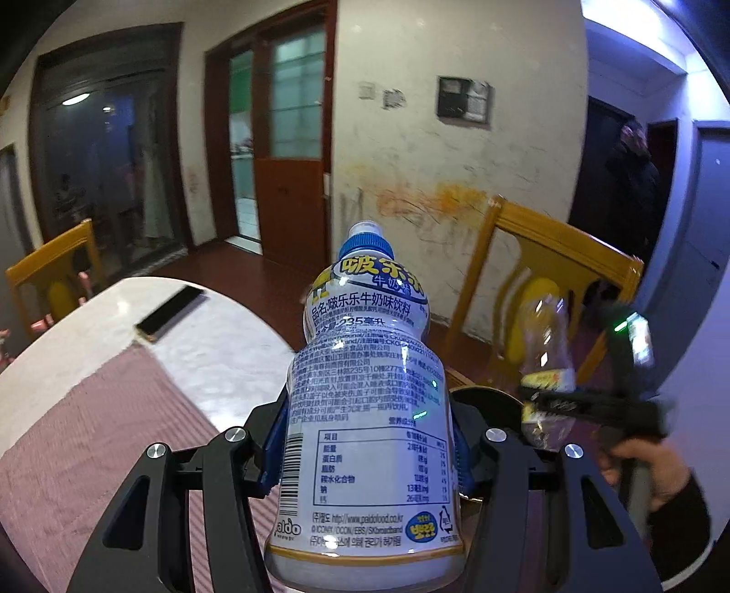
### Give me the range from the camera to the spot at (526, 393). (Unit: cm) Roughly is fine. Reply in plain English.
From where the picture was taken, the spot at (526, 393) is about 24 centimetres away.

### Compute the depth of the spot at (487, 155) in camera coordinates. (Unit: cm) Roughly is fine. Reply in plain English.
From the lens, the spot at (487, 155) is about 108 centimetres away.

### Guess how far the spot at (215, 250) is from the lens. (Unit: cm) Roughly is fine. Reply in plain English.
Along the camera's viewing axis, the spot at (215, 250) is 248 centimetres out.

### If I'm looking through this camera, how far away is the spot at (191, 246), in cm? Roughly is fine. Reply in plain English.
The spot at (191, 246) sits 244 centimetres from the camera.

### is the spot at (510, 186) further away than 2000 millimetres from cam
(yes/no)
No

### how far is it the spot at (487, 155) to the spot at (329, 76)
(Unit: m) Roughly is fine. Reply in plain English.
In the real scene, the spot at (487, 155) and the spot at (329, 76) are separated by 1.01 metres, point to point.

